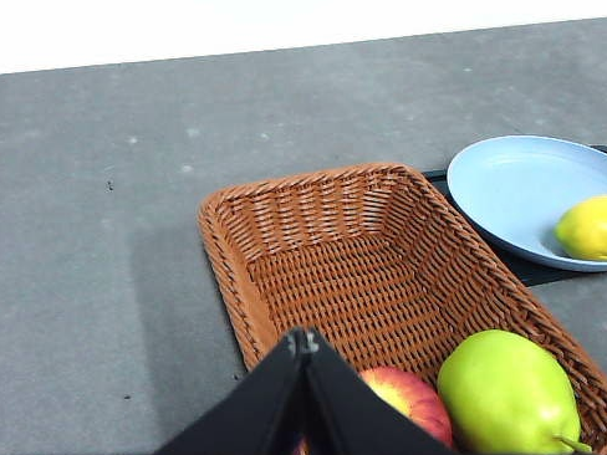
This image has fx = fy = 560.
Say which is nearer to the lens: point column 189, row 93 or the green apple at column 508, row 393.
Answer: The green apple at column 508, row 393.
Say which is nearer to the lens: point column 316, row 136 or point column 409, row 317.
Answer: Point column 409, row 317.
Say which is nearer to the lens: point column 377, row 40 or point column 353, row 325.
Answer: Point column 353, row 325.
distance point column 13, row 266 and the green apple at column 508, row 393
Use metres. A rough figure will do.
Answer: 0.39 meters.
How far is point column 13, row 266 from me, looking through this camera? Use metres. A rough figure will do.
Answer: 0.47 meters.
